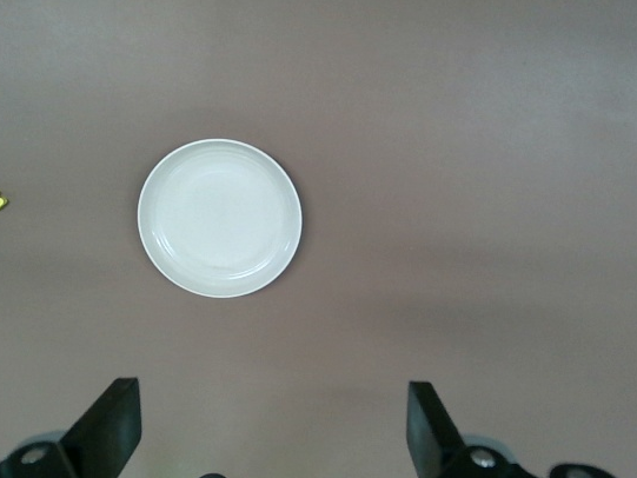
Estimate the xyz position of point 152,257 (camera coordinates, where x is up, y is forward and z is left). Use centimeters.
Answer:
(-2.3, 56.8, 20.9)

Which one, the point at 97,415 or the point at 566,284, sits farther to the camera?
the point at 566,284

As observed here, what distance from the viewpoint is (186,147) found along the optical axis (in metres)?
0.535

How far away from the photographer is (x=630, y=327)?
0.653 metres

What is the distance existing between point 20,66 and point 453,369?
0.679 meters

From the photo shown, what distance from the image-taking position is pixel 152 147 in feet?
1.807

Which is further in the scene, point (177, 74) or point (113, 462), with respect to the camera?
point (177, 74)

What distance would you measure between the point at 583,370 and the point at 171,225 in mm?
611

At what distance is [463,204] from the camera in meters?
0.593

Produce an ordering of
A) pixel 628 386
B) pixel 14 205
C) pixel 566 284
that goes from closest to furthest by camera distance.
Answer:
pixel 14 205 → pixel 566 284 → pixel 628 386

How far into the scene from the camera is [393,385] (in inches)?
25.72

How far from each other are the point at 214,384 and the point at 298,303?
0.550 ft

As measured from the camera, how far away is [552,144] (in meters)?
0.580

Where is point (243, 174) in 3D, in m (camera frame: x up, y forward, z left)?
(0.080, 0.561, 0.094)

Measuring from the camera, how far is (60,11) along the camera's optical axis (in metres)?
0.505

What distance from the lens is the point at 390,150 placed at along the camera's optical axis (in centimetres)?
56.9

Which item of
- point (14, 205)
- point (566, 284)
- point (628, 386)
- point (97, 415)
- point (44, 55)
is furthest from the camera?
point (628, 386)

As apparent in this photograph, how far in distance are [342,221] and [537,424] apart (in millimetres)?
427

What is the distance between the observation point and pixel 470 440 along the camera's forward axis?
2.242 feet

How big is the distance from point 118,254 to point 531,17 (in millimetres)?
591

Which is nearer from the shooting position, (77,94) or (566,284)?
(77,94)

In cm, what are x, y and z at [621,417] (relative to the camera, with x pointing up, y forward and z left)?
(-26.5, 69.0, -44.9)

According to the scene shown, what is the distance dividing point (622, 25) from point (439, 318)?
428 millimetres
